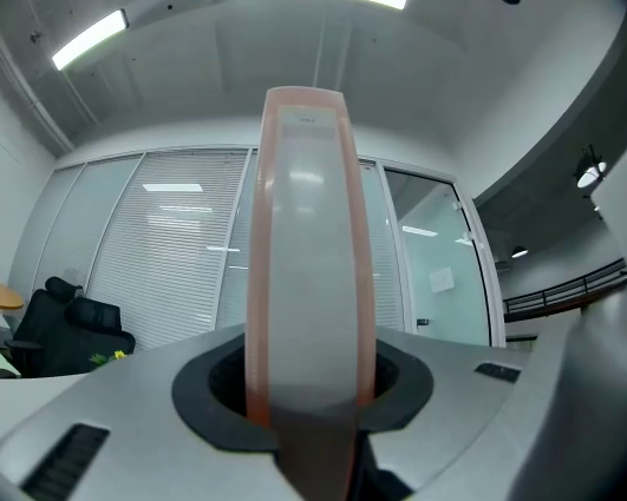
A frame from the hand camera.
Query: Depth-wise, the spot at pixel (x=283, y=83) or the spot at pixel (x=423, y=118): which comes first?
Result: the spot at pixel (x=283, y=83)
Query: I'd like the distance from the camera to the spot at pixel (x=389, y=250).
Result: 3.8 ft
Query: The spot at pixel (x=203, y=142) from the spot at pixel (x=449, y=116), distance?
Result: 9.5 ft
